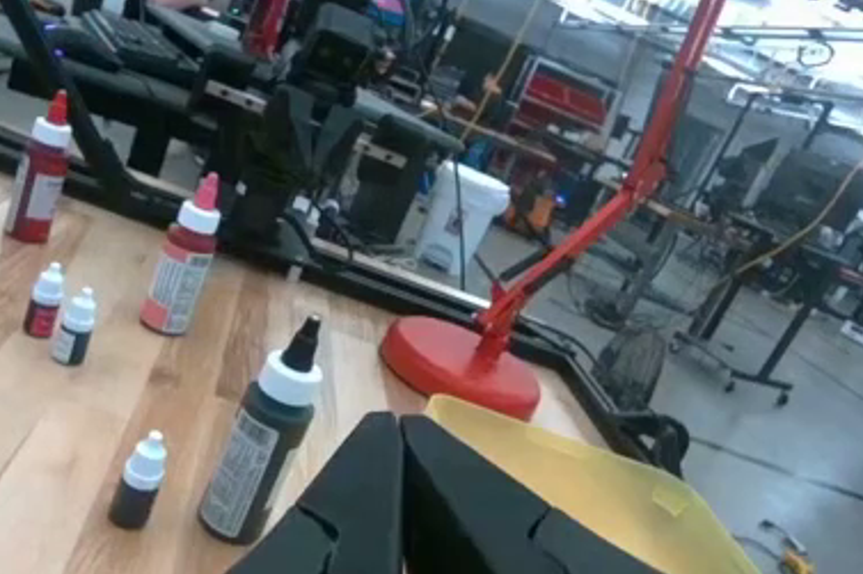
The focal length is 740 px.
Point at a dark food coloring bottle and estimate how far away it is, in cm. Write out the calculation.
Location: (273, 415)
Edge pixels: (221, 538), (317, 316)
Size in the image = √((317 - 221)² + (538 - 316)²) = 242 px
True size ≈ 11.8 cm
Depth = focal length · true size / size in the image = 740 · 11.8 / 242 = 36.1 cm
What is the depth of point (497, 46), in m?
4.36
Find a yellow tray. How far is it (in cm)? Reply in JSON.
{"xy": [621, 495], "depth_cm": 47.2}
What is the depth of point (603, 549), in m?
0.07
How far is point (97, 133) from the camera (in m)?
0.70
